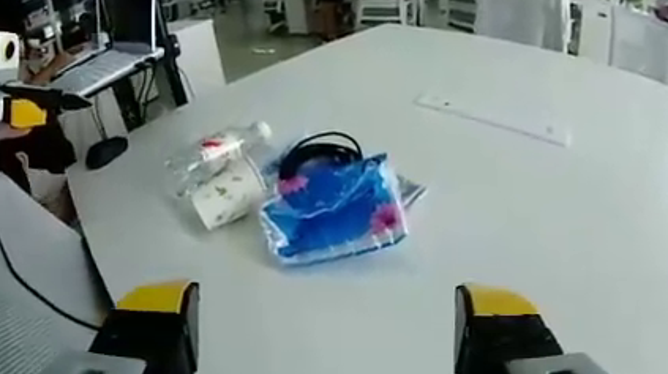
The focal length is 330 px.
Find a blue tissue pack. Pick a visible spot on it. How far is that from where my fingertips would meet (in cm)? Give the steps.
Where the fingertips would meet: at (349, 279), depth ≈ 12.8 cm
Blue tissue pack: at (332, 212), depth ≈ 31.9 cm
Ahead = object depth − fingertip depth = 31.9 − 12.8 = 19.1 cm
Right of the fingertips ≈ -0.1 cm
Down from the fingertips ≈ 1.1 cm
Distance = √(ahead² + right² + down²) = √(19.1² + (-0.1)² + 1.1²) = 19.1 cm
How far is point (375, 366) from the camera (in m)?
0.219
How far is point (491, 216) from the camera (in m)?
0.340
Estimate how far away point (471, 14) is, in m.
2.419
